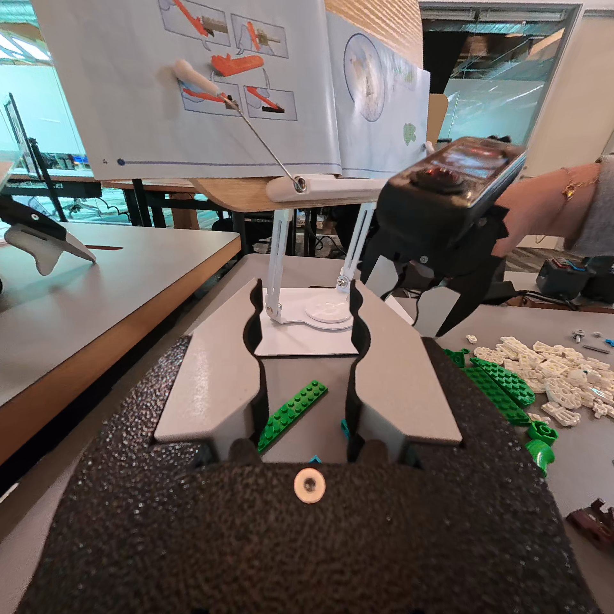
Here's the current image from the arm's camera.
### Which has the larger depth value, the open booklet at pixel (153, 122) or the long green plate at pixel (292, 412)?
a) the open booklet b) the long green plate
b)

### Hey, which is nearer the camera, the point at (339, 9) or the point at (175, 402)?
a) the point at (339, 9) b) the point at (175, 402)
b)

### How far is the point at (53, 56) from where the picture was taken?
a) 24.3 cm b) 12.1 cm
b)

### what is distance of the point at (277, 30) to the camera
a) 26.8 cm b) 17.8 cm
b)

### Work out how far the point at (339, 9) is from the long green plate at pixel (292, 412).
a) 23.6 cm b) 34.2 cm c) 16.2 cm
b)

